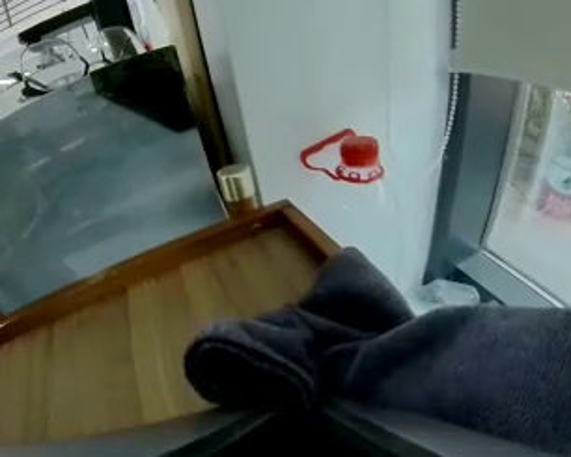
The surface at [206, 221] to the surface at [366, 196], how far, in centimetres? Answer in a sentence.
The segment joining the surface at [206, 221] and the surface at [366, 196] has a length of 17.5 cm.

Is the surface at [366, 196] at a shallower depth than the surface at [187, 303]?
no

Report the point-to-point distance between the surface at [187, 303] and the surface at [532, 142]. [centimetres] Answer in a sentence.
The direct distance between the surface at [187, 303] and the surface at [532, 142] works out to 52.9 cm.

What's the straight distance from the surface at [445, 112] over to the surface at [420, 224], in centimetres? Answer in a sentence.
The actual distance between the surface at [445, 112] and the surface at [420, 224] is close to 15.5 cm.

